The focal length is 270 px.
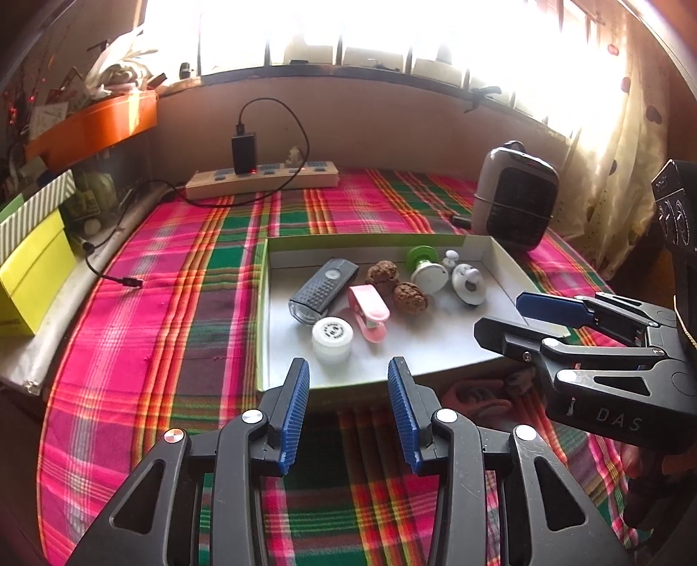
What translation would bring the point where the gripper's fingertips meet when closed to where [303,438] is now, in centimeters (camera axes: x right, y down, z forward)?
(-2.6, 4.9, 0.9)

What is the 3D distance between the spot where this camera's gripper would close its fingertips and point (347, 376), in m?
0.044

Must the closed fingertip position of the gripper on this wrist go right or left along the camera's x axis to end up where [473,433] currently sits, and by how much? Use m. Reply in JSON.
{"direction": "right", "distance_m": 0.038}

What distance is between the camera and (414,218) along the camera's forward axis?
34.6 centimetres

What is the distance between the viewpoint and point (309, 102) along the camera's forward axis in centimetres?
40.4

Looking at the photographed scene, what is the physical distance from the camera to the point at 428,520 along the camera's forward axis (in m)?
0.105

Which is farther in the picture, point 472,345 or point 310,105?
point 310,105

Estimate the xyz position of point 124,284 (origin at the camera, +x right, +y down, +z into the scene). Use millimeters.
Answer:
(-223, -11, 201)

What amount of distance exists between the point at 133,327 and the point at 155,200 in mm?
321

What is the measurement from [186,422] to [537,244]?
0.427m

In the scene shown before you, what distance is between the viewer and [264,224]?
30.6cm

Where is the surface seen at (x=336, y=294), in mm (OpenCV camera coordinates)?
(-8, -1, 197)

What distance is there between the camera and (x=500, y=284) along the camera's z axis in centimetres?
25.4

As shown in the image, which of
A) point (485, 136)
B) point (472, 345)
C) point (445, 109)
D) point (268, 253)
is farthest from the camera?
point (485, 136)

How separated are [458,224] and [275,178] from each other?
28.3 cm

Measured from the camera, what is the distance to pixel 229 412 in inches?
5.71

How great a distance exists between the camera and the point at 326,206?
35.5 cm

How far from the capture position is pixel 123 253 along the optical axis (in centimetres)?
25.1

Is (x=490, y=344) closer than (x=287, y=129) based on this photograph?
Yes

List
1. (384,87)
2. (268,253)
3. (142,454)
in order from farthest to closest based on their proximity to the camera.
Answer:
(384,87) > (268,253) > (142,454)

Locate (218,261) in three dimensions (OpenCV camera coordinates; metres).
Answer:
(-0.131, -0.035, 0.249)

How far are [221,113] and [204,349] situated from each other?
0.453 metres

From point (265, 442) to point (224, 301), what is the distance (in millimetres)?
167

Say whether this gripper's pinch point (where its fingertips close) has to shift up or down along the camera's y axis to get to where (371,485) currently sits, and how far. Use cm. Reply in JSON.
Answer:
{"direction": "down", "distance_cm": 7.0}

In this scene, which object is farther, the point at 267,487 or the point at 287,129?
the point at 287,129

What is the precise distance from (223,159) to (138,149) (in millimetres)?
183

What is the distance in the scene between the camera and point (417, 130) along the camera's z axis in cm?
46.8
